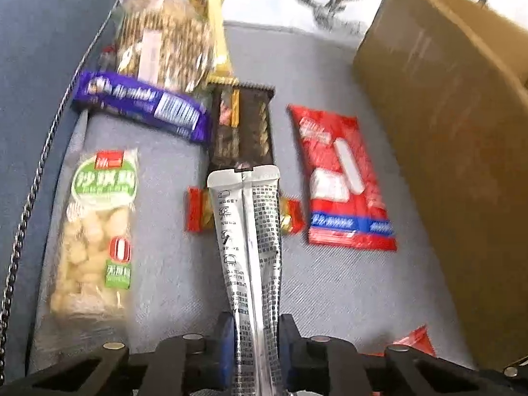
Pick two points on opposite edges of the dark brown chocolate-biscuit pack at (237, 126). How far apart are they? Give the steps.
Real size ≈ 4.4 cm
Endpoints: (211, 126), (271, 126)
Size in pixels = 271 - 211 = 60 px
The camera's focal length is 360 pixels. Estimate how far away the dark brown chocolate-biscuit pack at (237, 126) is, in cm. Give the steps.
Depth = focal length * real size / size in pixels = 360 * 4.4 / 60 = 26.4 cm
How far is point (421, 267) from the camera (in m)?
0.23
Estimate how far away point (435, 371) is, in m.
0.07
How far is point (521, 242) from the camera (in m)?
0.17
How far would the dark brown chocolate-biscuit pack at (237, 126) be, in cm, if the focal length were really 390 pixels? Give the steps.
Depth = focal length * real size / size in pixels = 390 * 4.4 / 60 = 28.6 cm
